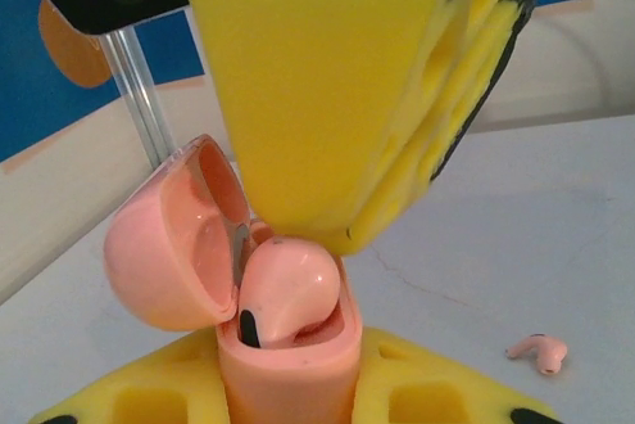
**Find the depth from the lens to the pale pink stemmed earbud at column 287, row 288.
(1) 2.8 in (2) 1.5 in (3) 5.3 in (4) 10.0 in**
1

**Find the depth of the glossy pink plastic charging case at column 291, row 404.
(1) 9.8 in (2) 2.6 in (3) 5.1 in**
2

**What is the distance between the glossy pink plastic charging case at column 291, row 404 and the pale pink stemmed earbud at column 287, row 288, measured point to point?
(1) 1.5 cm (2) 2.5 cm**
1

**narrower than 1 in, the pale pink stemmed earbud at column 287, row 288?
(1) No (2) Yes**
2

